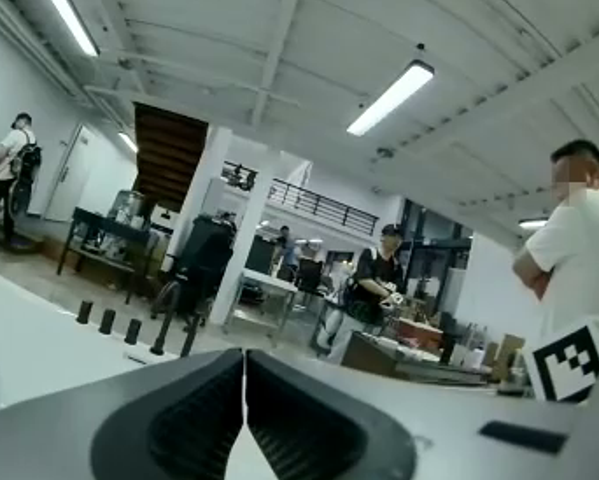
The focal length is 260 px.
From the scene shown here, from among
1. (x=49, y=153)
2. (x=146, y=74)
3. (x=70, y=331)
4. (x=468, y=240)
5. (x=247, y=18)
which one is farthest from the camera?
(x=468, y=240)

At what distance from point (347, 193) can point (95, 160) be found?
19.566ft

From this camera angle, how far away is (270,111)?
3.38 meters

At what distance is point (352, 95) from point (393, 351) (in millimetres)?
2479

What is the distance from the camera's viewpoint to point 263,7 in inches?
67.33

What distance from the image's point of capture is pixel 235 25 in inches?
76.32

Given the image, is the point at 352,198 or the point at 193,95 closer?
the point at 193,95

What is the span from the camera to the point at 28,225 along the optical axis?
9.647 feet

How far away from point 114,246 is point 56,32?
3.08 m

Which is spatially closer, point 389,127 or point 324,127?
point 389,127

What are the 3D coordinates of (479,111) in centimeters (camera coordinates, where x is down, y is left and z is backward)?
(-114.7, -172.8, -218.4)

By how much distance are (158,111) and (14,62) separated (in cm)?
230.5

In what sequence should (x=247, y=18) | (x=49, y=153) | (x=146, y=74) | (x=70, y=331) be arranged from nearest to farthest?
(x=70, y=331)
(x=247, y=18)
(x=146, y=74)
(x=49, y=153)

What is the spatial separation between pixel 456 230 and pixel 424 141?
165.57 inches

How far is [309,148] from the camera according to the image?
3.79 m

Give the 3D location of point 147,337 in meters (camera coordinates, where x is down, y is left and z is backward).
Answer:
(0.921, 1.339, -2.091)

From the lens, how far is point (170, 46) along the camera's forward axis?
229.3 cm

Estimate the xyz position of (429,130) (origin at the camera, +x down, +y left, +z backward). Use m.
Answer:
(-1.217, -1.537, -2.859)

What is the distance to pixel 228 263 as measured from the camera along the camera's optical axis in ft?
10.86

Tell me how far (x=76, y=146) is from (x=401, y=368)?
5.93 metres

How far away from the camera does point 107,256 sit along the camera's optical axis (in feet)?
9.34

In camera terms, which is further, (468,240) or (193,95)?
(468,240)

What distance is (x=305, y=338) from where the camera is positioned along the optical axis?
414.1cm
